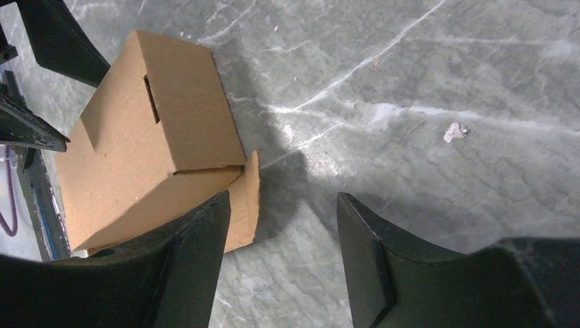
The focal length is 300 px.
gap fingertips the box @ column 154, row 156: 8 cm
